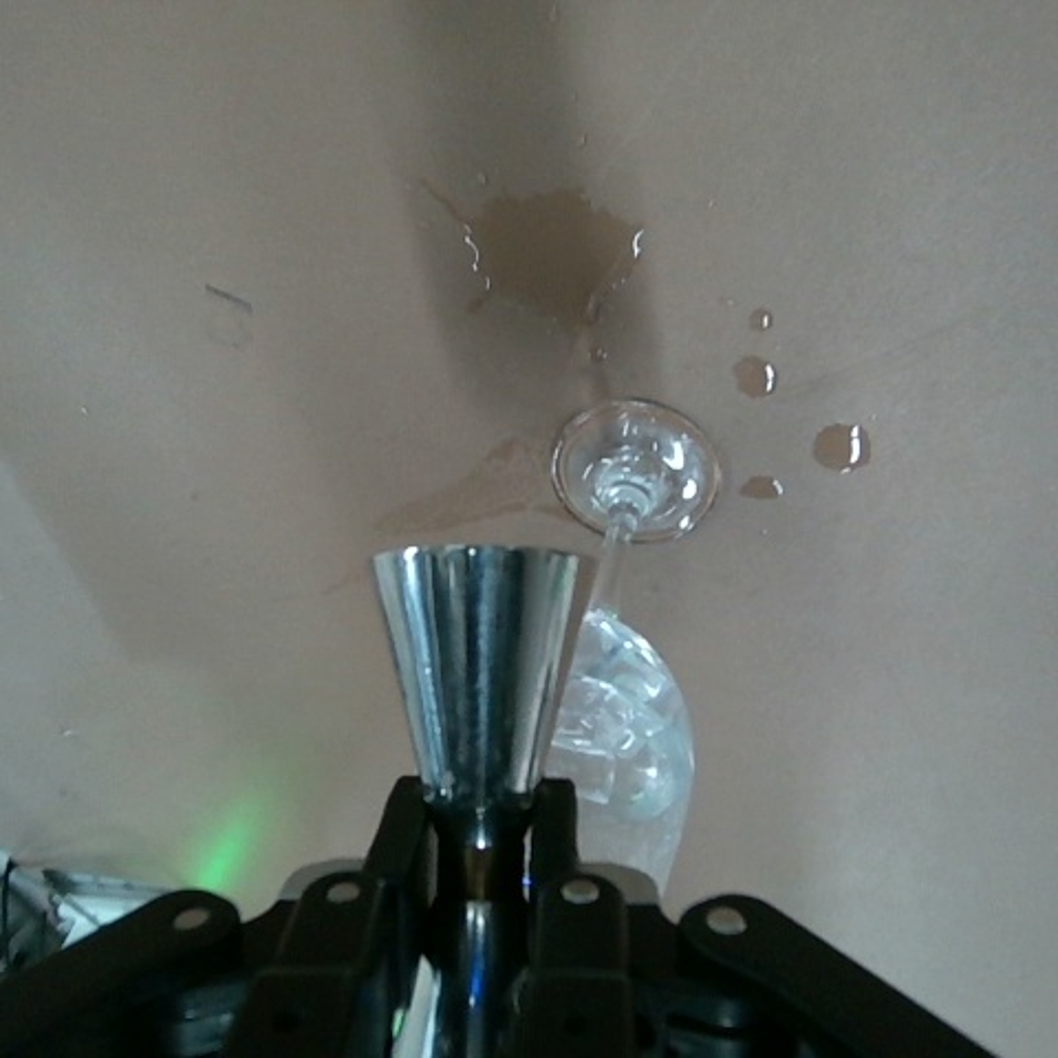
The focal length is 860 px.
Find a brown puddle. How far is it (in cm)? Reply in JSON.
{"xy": [552, 252], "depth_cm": 29.7}
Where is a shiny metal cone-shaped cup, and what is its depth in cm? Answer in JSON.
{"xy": [481, 618], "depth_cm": 13.7}
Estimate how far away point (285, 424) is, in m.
0.378
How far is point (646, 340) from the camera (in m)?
0.310
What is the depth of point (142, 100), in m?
0.297
